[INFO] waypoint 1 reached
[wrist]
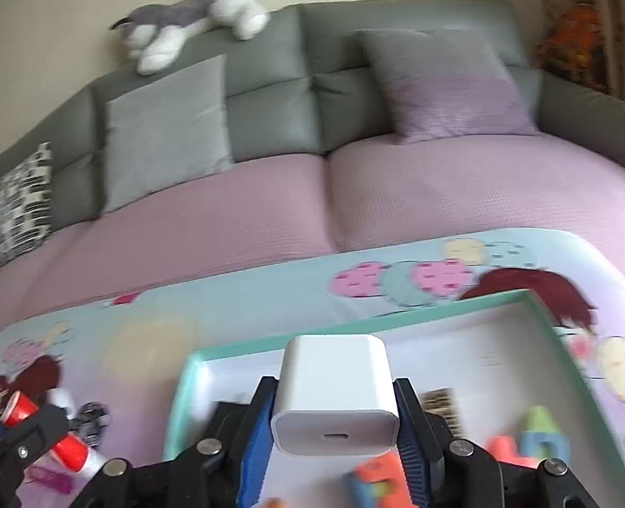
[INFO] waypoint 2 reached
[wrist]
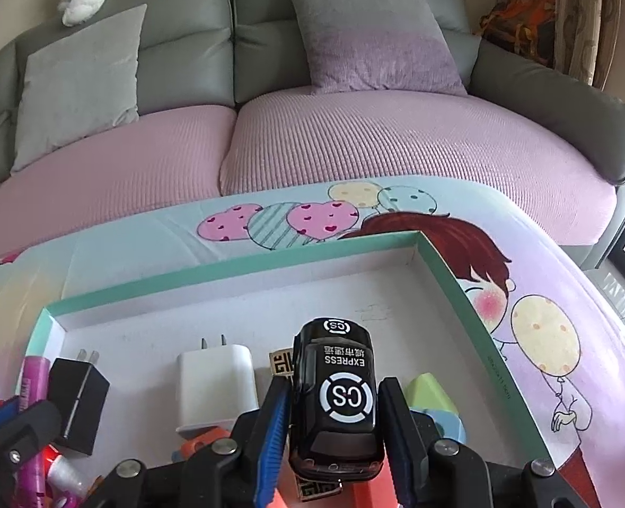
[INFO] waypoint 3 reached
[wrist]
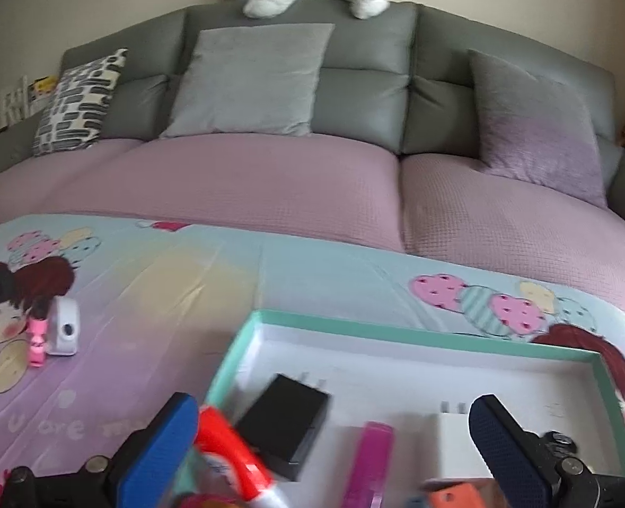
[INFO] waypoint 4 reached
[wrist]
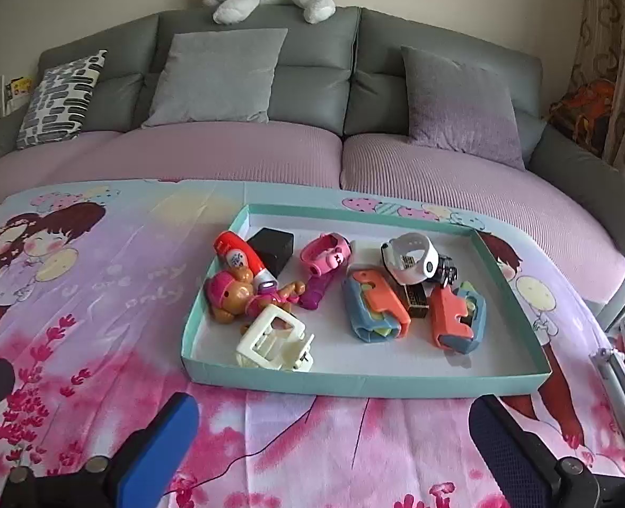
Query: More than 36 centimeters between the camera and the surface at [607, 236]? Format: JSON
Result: {"answer": true}
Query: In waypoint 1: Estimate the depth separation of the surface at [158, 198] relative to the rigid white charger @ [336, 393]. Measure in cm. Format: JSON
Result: {"answer_cm": 64.4}
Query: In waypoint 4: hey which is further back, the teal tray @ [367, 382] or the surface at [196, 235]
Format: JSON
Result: {"answer": "surface at [196, 235]"}
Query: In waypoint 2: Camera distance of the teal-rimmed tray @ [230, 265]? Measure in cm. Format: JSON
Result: {"answer_cm": 20.8}
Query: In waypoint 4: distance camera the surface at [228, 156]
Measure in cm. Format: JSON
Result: {"answer_cm": 65.3}
